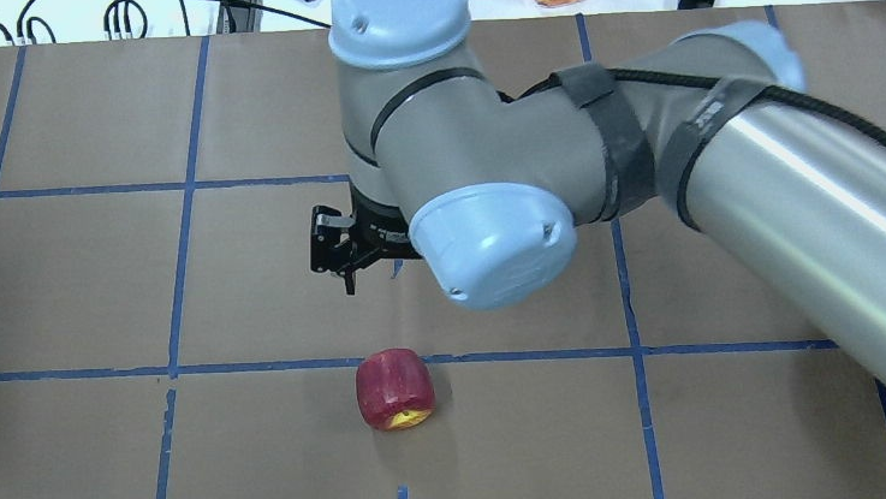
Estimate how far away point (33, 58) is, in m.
1.09
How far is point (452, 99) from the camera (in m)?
0.44
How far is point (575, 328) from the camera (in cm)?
88.8
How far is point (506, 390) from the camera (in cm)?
86.4
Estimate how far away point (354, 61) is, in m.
0.47
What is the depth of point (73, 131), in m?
1.04
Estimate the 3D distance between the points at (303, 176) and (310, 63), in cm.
17.6
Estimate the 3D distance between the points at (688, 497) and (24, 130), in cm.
88.2
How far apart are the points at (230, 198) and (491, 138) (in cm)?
61.1
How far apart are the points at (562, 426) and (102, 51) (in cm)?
76.3
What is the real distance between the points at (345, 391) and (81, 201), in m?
0.41
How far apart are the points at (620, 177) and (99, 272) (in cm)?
67.9
